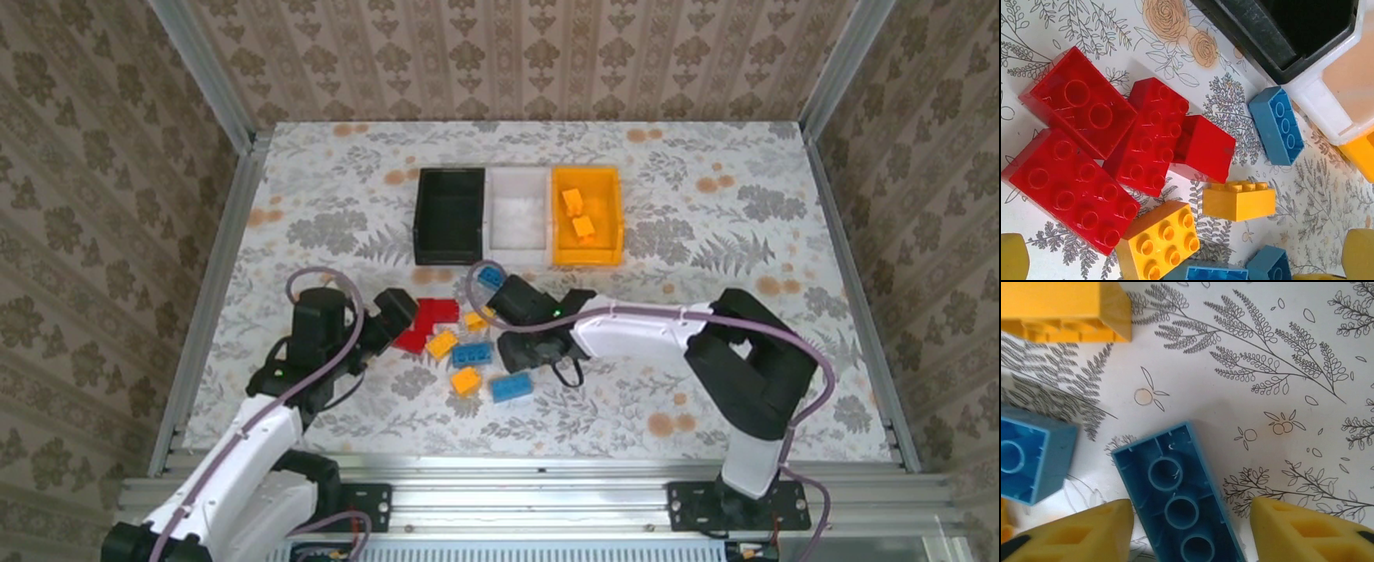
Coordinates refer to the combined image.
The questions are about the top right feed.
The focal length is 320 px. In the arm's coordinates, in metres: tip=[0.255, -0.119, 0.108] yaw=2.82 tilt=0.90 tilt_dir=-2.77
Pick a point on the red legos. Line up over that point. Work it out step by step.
Red legos: pixel (1151, 136)
Going straight down, the gripper lands at: (1071, 213)
Error right in the image: about 0.047 m
Error up in the image: about 0.037 m
Image right, in the arm's axes = (cos(yaw), sin(yaw)) = (cos(2.82), sin(2.82)) = (-0.949, 0.316)
Image up, in the arm's axes = (-sin(yaw), cos(yaw)) = (-0.316, -0.949)
Move = error right * image right + error up * image up = 0.047 * (-0.949, 0.316) + 0.037 * (-0.316, -0.949) = (-0.056, -0.020) m
New position = tip + move = (0.255, -0.119) + (-0.056, -0.020) = (0.199, -0.139) m
Distance to move = sqrt((-0.056)^2 + (-0.020)^2) = 0.059 m
Lined up already (within 0.02 m)? 0.059 >= 0.02, so no
